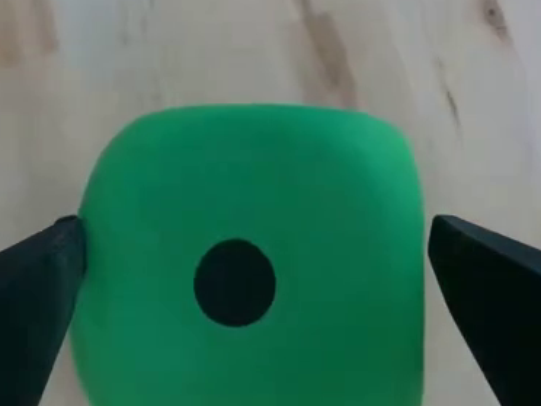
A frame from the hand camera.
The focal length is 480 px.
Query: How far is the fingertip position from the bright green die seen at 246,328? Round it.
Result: About 0.02 m straight-line.
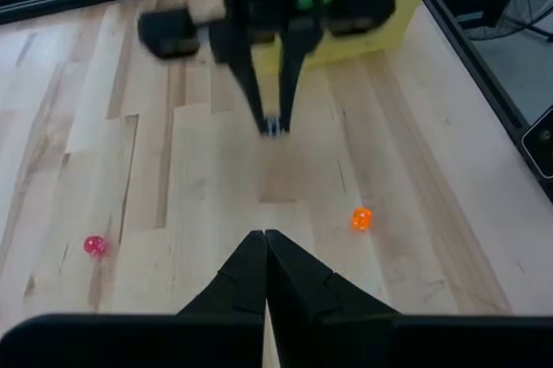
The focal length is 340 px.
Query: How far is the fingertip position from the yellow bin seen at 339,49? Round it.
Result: About 0.33 m straight-line.
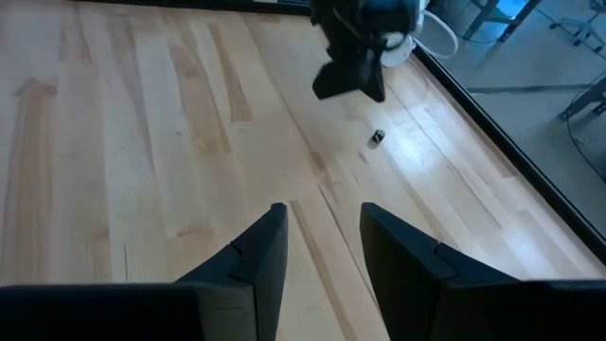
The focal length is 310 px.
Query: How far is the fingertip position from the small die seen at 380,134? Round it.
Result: About 0.37 m straight-line.
